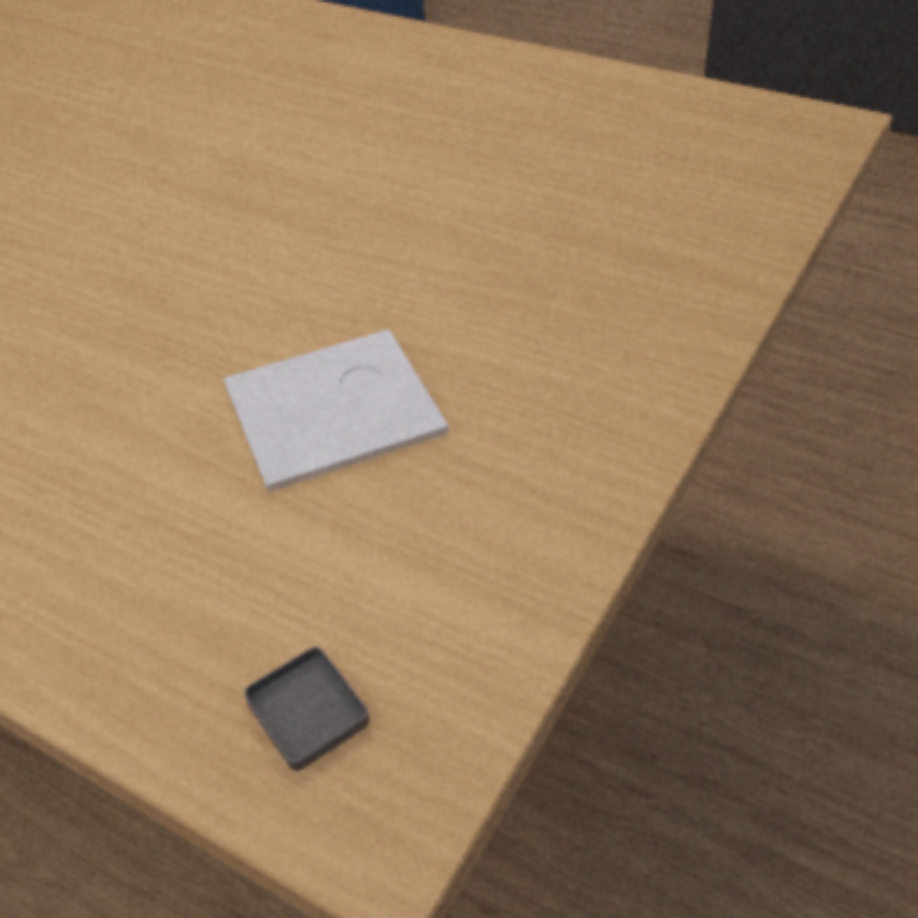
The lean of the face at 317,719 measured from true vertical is 90°.
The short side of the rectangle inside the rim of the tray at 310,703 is 5.5 cm.
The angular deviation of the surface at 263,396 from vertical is 90°.
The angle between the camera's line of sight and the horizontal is 45°.
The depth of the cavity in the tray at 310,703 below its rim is 0.9 cm.
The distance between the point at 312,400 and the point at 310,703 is 28.6 cm.
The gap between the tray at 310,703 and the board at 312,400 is 16.1 cm.
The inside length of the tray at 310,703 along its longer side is 6.4 cm.
